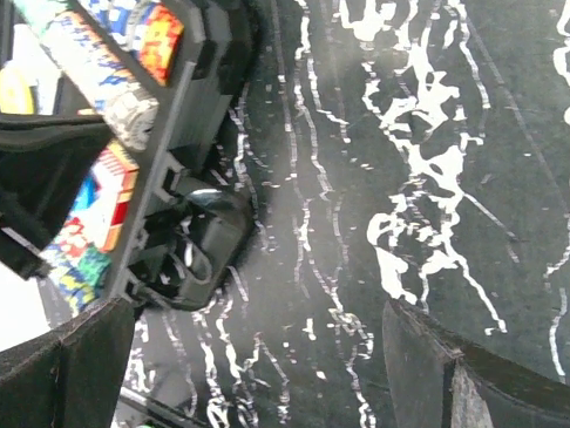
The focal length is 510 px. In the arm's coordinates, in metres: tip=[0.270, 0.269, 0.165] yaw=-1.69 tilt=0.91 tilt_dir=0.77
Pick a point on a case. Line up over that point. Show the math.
Case: pixel (224, 235)
Where the gripper would land: (475, 210)
Error right in the image: about -0.166 m
Error up in the image: about -0.046 m
Image right, in the arm's axes = (cos(yaw), sin(yaw)) = (cos(-1.69), sin(-1.69)) = (-0.119, -0.993)
Image up, in the arm's axes = (-sin(yaw), cos(yaw)) = (0.993, -0.119)
Move = error right * image right + error up * image up = -0.166 * (-0.119, -0.993) + (-0.046) * (0.993, -0.119) = (-0.026, 0.170) m
New position = tip + move = (0.270, 0.269) + (-0.026, 0.170) = (0.244, 0.439) m
Length of the move = sqrt((-0.026)^2 + 0.170^2) = 0.172 m
Lined up to begin with (within 0.02 m)? 0.172 >= 0.02, so no
